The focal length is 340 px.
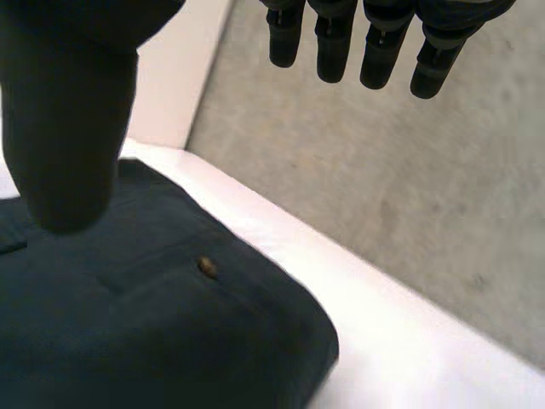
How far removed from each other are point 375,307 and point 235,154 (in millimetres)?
532

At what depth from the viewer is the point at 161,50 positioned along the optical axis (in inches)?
32.11

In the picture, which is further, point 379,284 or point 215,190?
point 215,190

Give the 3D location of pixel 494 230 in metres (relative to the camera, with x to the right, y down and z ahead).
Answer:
(0.357, 0.046, 0.528)

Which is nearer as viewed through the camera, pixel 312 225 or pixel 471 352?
pixel 471 352

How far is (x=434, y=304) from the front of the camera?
1.897ft

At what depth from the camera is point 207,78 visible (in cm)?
91.9

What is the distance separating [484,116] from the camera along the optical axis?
53.7 cm

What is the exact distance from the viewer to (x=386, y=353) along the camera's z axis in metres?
0.375

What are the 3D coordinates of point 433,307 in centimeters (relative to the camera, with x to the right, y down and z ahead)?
(28.0, 18.0, 57.0)

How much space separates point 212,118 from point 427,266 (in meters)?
0.644

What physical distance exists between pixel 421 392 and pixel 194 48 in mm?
865

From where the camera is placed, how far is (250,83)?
835mm

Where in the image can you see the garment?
[169, 323]

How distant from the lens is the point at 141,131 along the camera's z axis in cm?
86.8

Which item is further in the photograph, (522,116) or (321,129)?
(321,129)

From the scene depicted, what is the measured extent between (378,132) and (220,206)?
33.1 centimetres

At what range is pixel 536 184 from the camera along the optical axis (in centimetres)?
49.6
